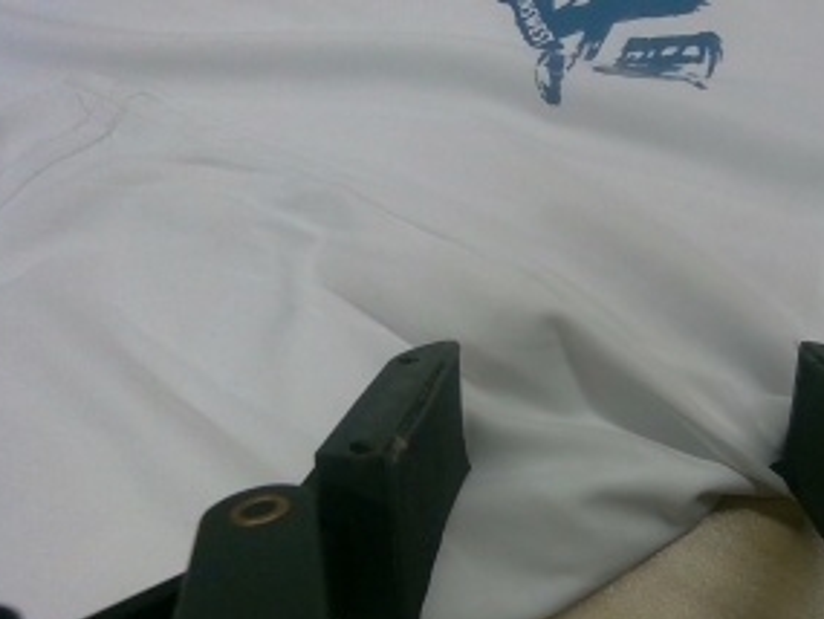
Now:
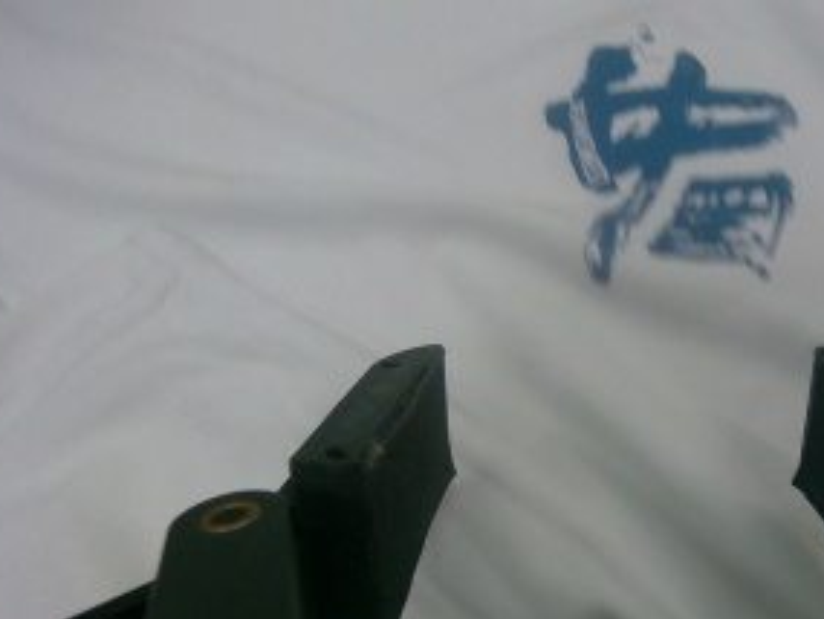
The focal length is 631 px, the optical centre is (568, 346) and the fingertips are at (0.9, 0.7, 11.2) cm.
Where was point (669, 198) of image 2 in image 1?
[610, 49]
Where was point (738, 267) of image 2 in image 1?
[680, 83]
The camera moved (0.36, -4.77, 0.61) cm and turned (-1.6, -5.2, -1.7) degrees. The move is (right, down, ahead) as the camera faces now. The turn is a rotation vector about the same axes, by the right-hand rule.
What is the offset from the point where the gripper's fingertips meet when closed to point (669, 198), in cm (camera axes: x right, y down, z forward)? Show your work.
In image 1: (610, 49)
Lens distortion: small
Without the rotation = (610, 49) rotated by (1.6, 5.2, 1.7) degrees = (678, 26)
Disparity in y = 26 - 198 = -172 px
Pixels from centre = 26 - 346 = -320 px
Depth = (focal length * move down - pixels from centre * move ahead) / disparity = (631 * (-4.77) - (-320) * 0.61) / (-172) = (-3009.87 - (-195.2)) / (-172) = -2814.67 / (-172) = 16.4 cm
Right of the camera = (x - centre x) * depth / focal length = (669 - 568) * 16.4 / 631 = 2.6 cm
Down from the camera = (y - centre y) * depth / focal length = (198 - 346) * 16.4 / 631 = -3.8 cm
From the fingertips = (right, down, depth) - fingertips = (2.6, -3.8, 16.4) - (0.9, 0.7, 11.2) = (1.7, -4.5, 5.2) cm
Between the fingers? no
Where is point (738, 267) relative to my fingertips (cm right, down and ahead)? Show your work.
In image 1: (680, 83)
Lens distortion: small
Without the rotation = (680, 83) rotated by (1.6, 5.2, 1.7) degrees = (750, 61)
Disparity in y = 61 - 267 = -206 px
Pixels from centre = 61 - 346 = -285 px
Depth = (focal length * move down - pixels from centre * move ahead) / disparity = (631 * (-4.77) - (-285) * 0.61) / (-206) = (-3009.87 - (-173.85)) / (-206) = -2836.02 / (-206) = 13.8 cm
Right of the camera = (x - centre x) * depth / focal length = (738 - 568) * 13.8 / 631 = 3.7 cm
Down from the camera = (y - centre y) * depth / focal length = (267 - 346) * 13.8 / 631 = -1.7 cm
From the fingertips = (right, down, depth) - fingertips = (3.7, -1.7, 13.8) - (0.9, 0.7, 11.2) = (2.8, -2.4, 2.6) cm
Between the fingers? no
